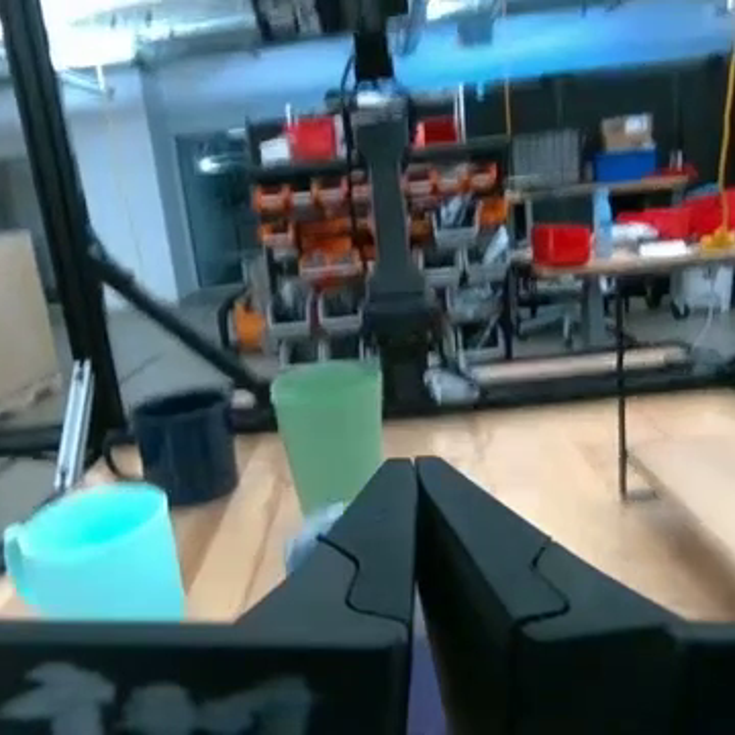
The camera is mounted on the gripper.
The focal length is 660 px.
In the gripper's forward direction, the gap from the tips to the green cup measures 33.5 cm.
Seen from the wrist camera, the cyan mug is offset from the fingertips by 14.9 cm left.
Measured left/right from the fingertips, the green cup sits 0.8 cm left.
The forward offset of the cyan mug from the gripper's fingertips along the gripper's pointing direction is 20.1 cm.
